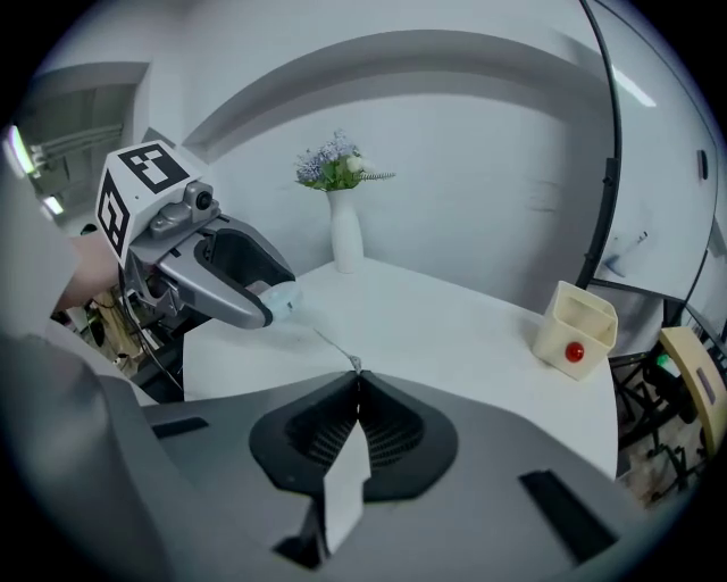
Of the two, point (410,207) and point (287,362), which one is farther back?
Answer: point (410,207)
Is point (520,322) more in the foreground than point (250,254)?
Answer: No
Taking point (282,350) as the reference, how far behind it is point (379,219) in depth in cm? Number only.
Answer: 37.8
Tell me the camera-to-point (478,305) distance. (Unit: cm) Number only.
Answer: 34.4
